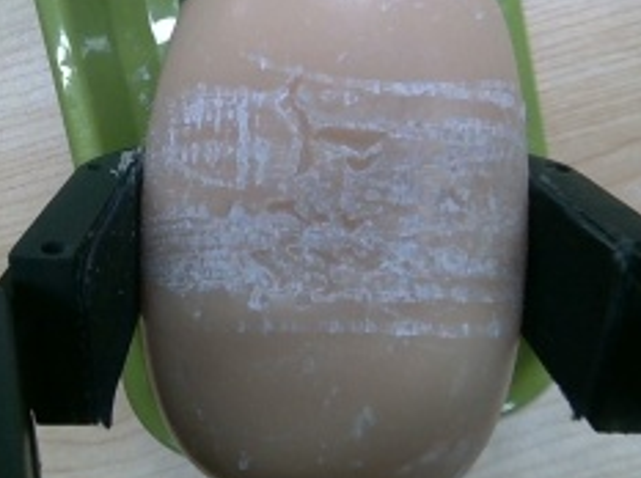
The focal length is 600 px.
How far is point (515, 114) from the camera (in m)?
0.070
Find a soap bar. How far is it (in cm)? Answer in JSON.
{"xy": [334, 204], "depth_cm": 6.6}
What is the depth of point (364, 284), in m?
0.068
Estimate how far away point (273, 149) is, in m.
0.065
